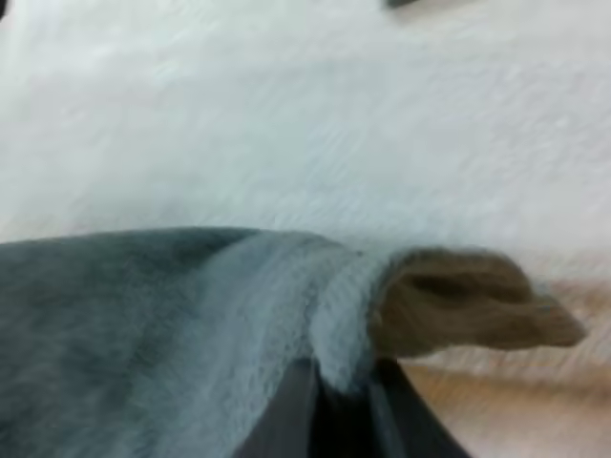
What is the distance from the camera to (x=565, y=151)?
0.373 metres

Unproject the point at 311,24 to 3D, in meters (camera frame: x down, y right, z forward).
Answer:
(-0.186, -0.001, 0.508)

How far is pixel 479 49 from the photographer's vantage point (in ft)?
1.385

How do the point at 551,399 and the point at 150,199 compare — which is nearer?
the point at 551,399

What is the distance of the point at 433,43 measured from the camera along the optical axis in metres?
0.443

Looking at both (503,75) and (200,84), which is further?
(200,84)

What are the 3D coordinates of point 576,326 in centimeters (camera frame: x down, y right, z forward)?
(5.2, 15.5, 34.5)

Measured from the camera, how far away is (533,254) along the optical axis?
36.7 cm

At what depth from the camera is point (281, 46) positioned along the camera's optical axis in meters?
0.519

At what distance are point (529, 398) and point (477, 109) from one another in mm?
197

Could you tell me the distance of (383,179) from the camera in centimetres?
43.3

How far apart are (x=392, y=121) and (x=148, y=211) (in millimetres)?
249

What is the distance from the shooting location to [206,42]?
0.569 m

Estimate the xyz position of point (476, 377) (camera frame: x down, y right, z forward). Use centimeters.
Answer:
(8.8, 10.3, 36.6)

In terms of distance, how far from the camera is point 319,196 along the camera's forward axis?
458 millimetres

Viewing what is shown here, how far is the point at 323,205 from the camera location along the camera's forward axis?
454 millimetres

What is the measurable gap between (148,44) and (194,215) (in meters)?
0.214

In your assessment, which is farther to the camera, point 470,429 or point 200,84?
point 200,84

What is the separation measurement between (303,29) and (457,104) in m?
0.170

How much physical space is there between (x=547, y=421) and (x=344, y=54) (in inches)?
12.38

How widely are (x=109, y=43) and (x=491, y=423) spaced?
548mm
